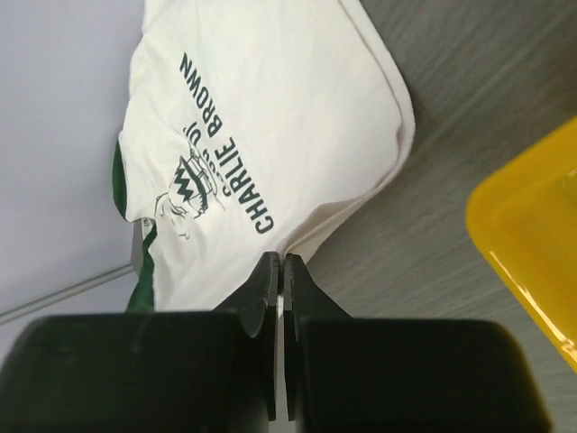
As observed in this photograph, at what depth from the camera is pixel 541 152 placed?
0.385 ft

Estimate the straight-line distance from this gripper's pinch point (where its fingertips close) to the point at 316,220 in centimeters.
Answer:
6.9

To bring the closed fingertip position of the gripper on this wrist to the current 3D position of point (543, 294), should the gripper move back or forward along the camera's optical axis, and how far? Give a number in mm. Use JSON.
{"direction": "back", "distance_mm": 23}

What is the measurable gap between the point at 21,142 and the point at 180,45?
0.895 ft

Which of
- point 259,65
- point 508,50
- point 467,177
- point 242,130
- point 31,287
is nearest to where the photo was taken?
point 508,50

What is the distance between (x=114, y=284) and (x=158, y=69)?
749 mm

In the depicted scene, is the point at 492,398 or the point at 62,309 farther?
the point at 62,309

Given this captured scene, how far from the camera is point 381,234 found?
256 mm

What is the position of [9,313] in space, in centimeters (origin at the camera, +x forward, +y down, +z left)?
(85.0, 23.7, 68.2)

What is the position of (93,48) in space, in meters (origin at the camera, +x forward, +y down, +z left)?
(0.409, -0.197, 0.230)

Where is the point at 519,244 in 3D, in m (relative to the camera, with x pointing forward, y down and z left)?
(0.129, 0.011, -0.085)

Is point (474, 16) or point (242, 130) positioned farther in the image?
point (242, 130)

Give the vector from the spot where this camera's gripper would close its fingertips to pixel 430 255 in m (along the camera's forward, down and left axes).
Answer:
(0.079, 0.008, -0.094)

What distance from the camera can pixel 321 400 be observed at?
3.0cm

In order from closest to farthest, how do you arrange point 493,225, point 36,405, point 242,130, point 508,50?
point 36,405 < point 493,225 < point 508,50 < point 242,130

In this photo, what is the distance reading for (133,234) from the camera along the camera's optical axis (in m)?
0.872

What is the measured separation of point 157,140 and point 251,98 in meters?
0.207

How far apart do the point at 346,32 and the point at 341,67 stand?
0.021 metres

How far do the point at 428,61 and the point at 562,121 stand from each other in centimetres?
7.1

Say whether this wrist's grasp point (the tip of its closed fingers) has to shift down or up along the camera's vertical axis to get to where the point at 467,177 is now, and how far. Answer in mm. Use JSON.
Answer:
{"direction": "up", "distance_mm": 39}

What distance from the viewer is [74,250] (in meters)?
0.793

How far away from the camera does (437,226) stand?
21.8cm

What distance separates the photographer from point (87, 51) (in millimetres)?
410

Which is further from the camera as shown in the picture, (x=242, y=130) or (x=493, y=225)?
(x=242, y=130)

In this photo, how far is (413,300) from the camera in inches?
9.92

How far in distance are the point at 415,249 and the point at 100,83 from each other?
442 mm

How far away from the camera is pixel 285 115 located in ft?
0.931
